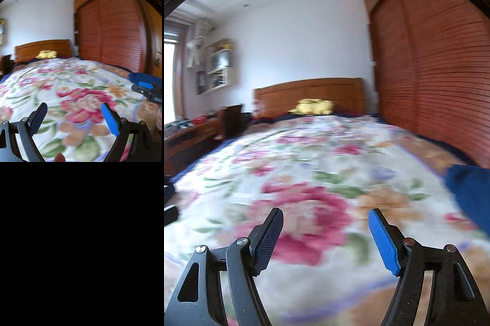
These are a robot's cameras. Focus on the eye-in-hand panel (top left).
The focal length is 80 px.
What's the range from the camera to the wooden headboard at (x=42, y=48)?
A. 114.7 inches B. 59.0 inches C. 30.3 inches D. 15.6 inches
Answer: B
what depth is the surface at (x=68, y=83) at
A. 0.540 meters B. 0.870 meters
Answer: A
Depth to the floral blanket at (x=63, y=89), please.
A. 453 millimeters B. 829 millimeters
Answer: A
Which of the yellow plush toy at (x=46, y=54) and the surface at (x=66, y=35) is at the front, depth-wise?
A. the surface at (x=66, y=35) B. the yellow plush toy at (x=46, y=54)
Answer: B
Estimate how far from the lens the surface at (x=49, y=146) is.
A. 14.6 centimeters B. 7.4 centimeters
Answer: A
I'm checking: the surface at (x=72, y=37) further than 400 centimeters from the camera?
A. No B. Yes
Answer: A
